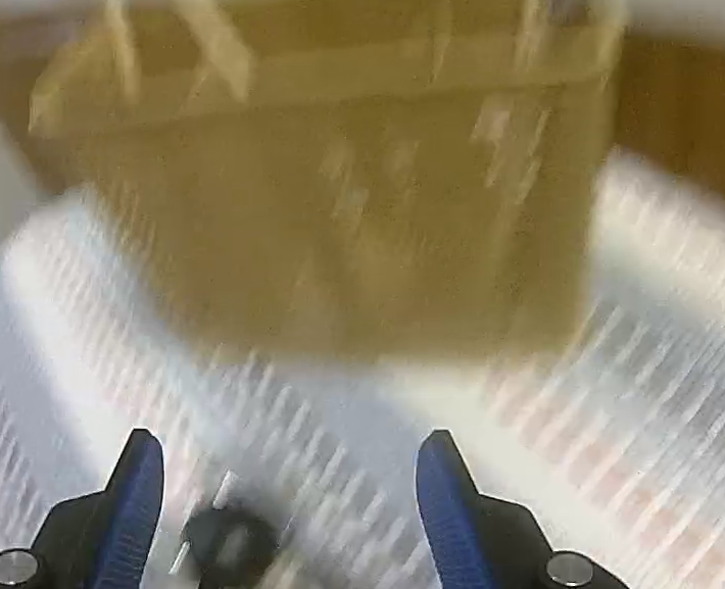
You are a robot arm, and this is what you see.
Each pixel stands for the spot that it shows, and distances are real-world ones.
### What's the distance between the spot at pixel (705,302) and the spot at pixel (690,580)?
Approximately 12.2 centimeters.

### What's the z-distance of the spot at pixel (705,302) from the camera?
Approximately 25.1 centimeters.

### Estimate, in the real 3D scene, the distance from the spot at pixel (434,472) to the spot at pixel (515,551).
Approximately 2.9 centimeters.

